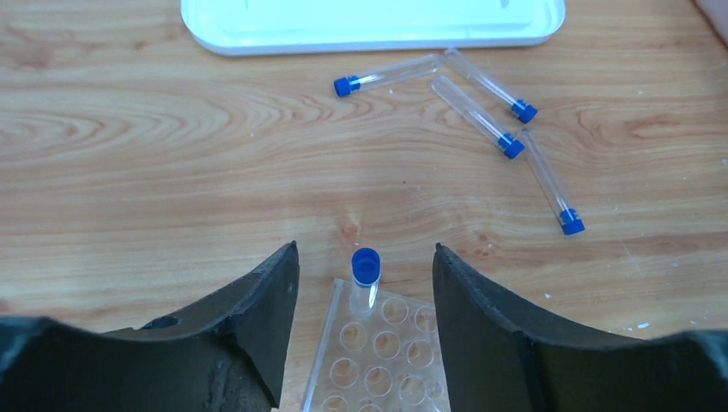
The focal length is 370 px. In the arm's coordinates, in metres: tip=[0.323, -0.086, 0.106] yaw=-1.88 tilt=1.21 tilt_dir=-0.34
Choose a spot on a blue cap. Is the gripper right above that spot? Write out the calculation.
Blue cap: at (365, 257)
Spot straight below the gripper: (364, 258)
Error right in the picture ≈ 0.001 m
Error up in the picture ≈ 0.000 m
Picture right, in the arm's axes = (cos(yaw), sin(yaw)) = (cos(-1.88), sin(-1.88)) = (-0.304, -0.953)
Picture up, in the arm's axes = (-sin(yaw), cos(yaw)) = (0.953, -0.304)
Move = error right × picture right + error up × picture up = 0.001 × (-0.304, -0.953) + 0.000 × (0.953, -0.304) = (0.000, -0.001) m
New position = tip + move = (0.323, -0.086) + (0.000, -0.001) = (0.323, -0.087) m
Length of the move = √(0.000² + (-0.001)²) = 0.001 m
Lined up (within 0.02 m)? 0.001 < 0.02, so yes
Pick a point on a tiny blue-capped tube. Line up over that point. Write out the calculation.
Tiny blue-capped tube: at (458, 62)
Spot straight below the gripper: (364, 258)
Error right in the picture ≈ 0.078 m
Error up in the picture ≈ 0.172 m
Picture right, in the arm's axes = (cos(yaw), sin(yaw)) = (cos(-1.88), sin(-1.88)) = (-0.304, -0.953)
Picture up, in the arm's axes = (-sin(yaw), cos(yaw)) = (0.953, -0.304)
Move = error right × picture right + error up × picture up = 0.078 × (-0.304, -0.953) + 0.172 × (0.953, -0.304) = (0.140, -0.127) m
New position = tip + move = (0.323, -0.086) + (0.140, -0.127) = (0.463, -0.213) m
Length of the move = √(0.140² + (-0.127)²) = 0.189 m
Lined up already (within 0.02 m)? 0.189 ≥ 0.02, so no
